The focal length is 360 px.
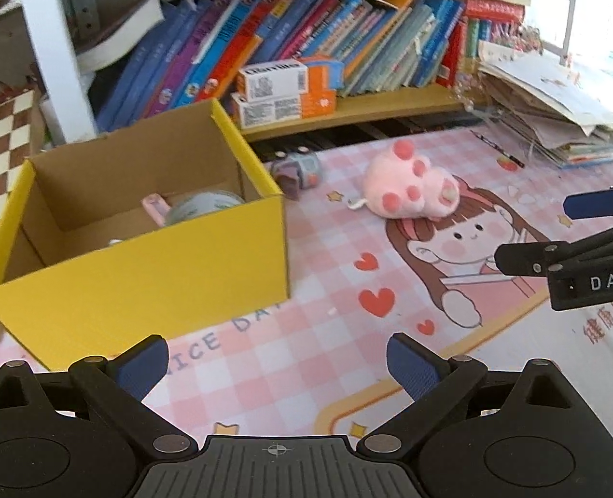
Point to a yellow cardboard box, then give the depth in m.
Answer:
(143, 275), 0.233 m

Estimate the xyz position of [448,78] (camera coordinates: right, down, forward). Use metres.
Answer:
(0.285, -0.334, 0.615)

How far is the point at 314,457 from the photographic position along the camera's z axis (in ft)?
0.18

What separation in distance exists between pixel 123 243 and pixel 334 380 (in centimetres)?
18.6

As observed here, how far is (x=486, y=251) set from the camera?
0.37m

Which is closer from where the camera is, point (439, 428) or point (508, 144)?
point (439, 428)

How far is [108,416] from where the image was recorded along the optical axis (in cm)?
6.2

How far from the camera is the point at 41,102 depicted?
36.4 cm

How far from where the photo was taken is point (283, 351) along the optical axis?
0.947 ft

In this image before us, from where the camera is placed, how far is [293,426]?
24.3 centimetres

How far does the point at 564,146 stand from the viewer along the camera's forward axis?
19.01 inches

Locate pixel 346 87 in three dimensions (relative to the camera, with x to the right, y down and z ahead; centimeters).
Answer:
(7.0, -26.8, 55.5)

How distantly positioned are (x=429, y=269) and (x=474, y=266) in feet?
0.18

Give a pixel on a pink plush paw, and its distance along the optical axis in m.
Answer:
[411, 190], 0.360 m

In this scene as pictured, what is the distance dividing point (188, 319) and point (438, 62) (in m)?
0.62

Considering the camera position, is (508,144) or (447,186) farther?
(508,144)

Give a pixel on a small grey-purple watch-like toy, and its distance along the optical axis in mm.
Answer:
(299, 172), 421 mm

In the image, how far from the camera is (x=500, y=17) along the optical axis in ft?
1.88

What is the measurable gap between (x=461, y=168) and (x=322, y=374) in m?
0.38

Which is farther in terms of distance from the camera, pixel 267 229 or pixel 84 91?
pixel 84 91
